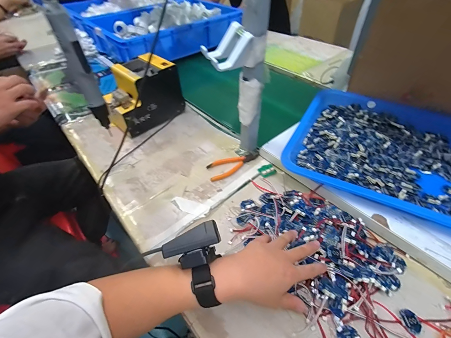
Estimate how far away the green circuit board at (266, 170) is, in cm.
53.2
